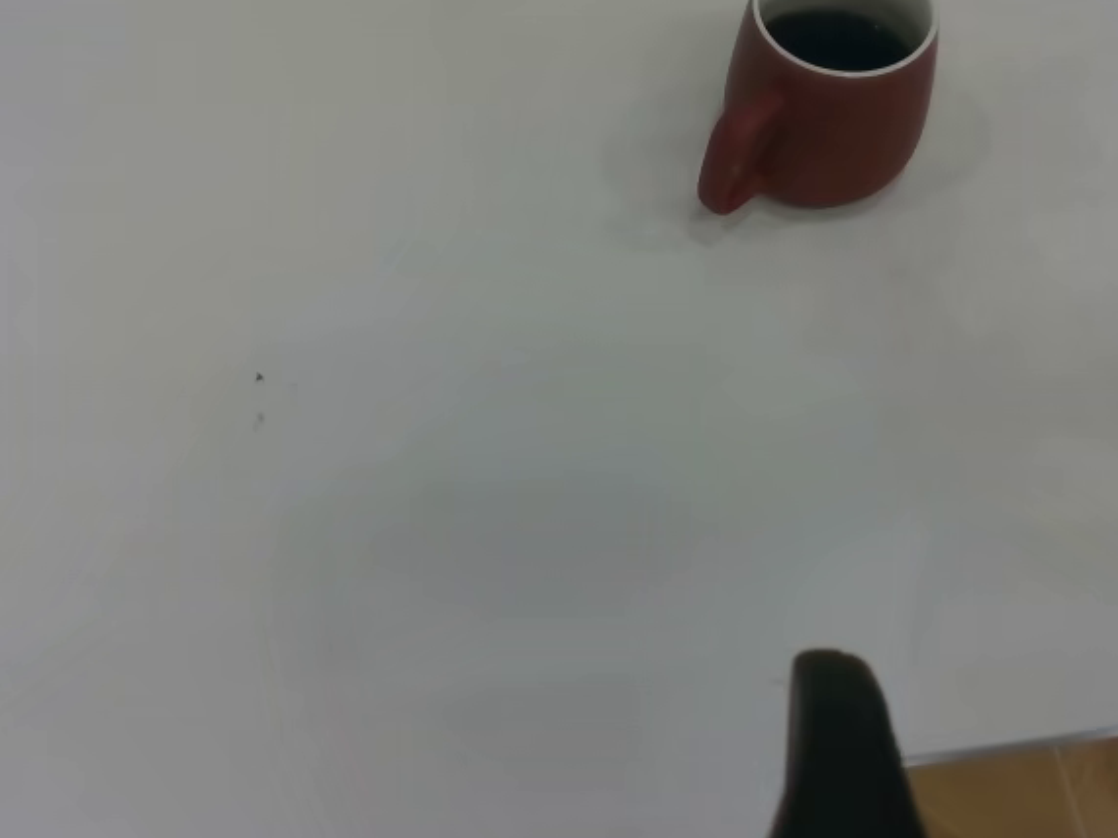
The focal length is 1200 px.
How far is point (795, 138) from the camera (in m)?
0.52
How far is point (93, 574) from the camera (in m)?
0.51
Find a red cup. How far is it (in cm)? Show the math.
Position in the image: (835, 96)
Endpoints: (723, 96), (931, 96)
Size in the image = 931 - 723 = 208 px
Real size ≈ 9.0 cm
Distance from the camera = focal length * real size / size in the image = 1200 * 9.0 / 208 = 51.9 cm
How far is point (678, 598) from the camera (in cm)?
49.6
